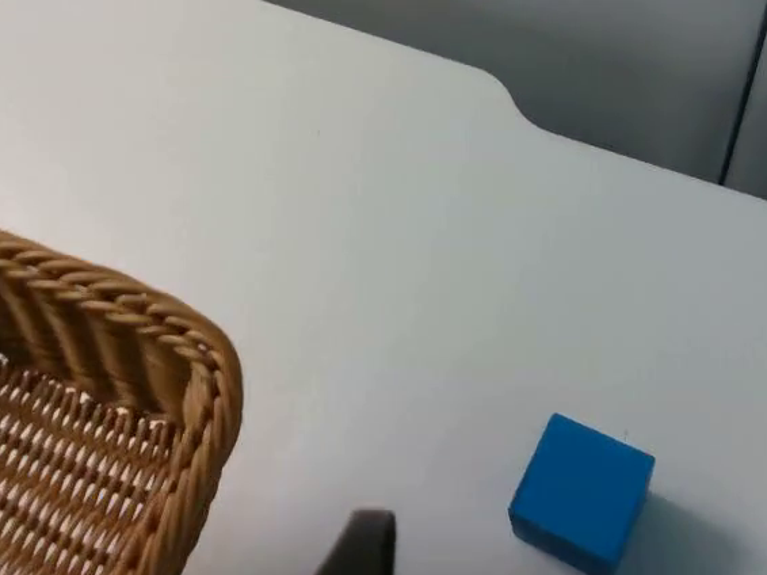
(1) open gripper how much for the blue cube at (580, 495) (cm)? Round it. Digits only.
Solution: 5
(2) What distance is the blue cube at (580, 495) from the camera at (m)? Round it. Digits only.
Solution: 0.36
